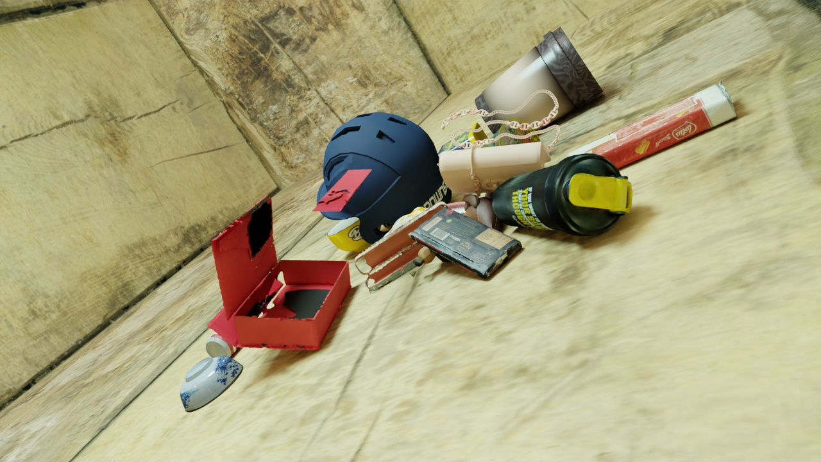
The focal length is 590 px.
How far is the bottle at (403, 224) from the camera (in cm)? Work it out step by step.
Endpoints: (373, 244), (427, 209)
True span ≈ 11.1 cm
Span in the image = √((427 − 373)² + (244 − 209)²) = 64 px
Distance = focal length × true span / span in the image = 590 × 11.1 / 64 = 102.3 cm
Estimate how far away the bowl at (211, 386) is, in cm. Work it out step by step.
Endpoints: (183, 407), (241, 364)
True span ≈ 12.0 cm
Span in the image = √((241 − 183)² + (407 − 364)²) = 72 px
Distance = focal length × true span / span in the image = 590 × 12.0 / 72 = 98.3 cm
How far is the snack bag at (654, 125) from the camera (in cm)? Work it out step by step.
Endpoints: (570, 155), (724, 87)
True span ≈ 23.5 cm
Span in the image = √((724 − 570)² + (155 − 87)²) = 168 px
Distance = focal length × true span / span in the image = 590 × 23.5 / 168 = 82.5 cm
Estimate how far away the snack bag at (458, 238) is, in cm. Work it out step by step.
Endpoints: (409, 233), (521, 246)
True span ≈ 15.4 cm
Span in the image = √((521 − 409)² + (246 − 233)²) = 113 px
Distance = focal length × true span / span in the image = 590 × 15.4 / 113 = 80.4 cm
